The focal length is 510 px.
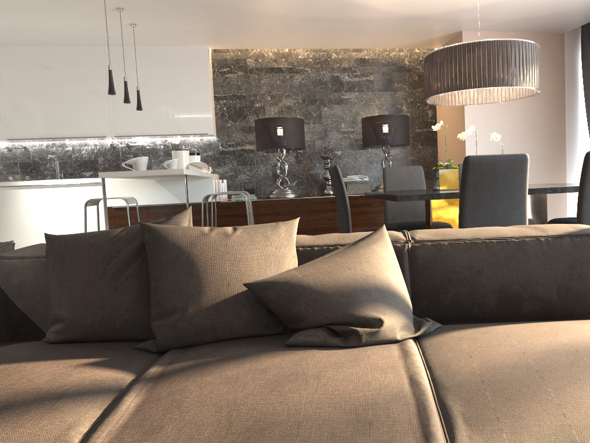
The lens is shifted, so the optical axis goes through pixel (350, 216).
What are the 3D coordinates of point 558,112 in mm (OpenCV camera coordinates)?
(2516, -1253, 6132)

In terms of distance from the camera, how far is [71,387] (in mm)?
1123

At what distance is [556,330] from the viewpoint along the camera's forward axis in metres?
1.35

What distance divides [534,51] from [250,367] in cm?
302

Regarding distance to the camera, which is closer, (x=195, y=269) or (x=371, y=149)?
(x=195, y=269)

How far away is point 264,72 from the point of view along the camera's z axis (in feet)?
20.9

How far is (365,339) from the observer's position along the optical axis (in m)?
1.26

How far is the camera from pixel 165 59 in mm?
5852

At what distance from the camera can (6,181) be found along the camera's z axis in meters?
5.96

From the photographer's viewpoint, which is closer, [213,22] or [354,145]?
[213,22]

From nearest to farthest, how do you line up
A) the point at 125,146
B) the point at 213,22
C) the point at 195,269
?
1. the point at 195,269
2. the point at 213,22
3. the point at 125,146

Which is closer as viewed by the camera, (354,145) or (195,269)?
(195,269)

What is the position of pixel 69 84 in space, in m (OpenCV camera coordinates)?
(-3.17, -1.48, 5.71)

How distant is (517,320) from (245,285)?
87 cm

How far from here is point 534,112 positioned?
6.05 m

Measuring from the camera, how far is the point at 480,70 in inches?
128

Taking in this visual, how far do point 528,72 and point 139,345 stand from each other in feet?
9.56

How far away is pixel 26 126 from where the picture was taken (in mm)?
5662

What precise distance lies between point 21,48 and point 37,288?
518 centimetres

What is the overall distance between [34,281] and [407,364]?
1.27 m

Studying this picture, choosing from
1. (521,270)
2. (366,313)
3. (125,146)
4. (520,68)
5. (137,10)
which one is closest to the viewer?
(366,313)

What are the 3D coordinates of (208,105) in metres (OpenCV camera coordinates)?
(-1.67, -1.31, 5.96)

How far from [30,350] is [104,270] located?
28cm
